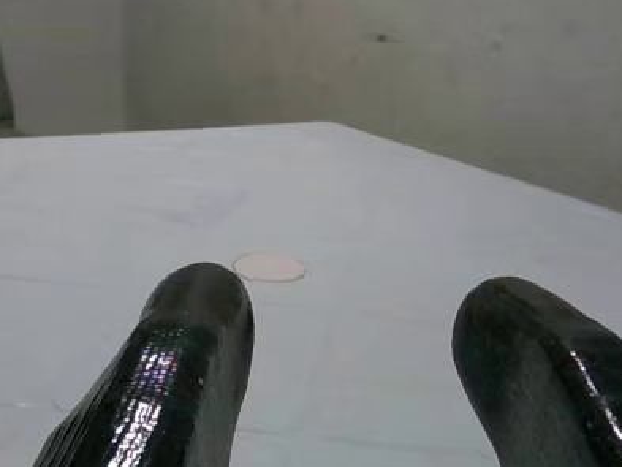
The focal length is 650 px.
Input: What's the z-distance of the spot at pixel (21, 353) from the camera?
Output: 295mm
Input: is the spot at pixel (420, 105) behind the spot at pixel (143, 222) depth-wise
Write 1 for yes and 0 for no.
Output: 1
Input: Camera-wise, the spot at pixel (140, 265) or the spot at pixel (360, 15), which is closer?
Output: the spot at pixel (140, 265)
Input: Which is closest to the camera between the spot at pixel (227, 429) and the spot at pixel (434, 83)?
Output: the spot at pixel (227, 429)
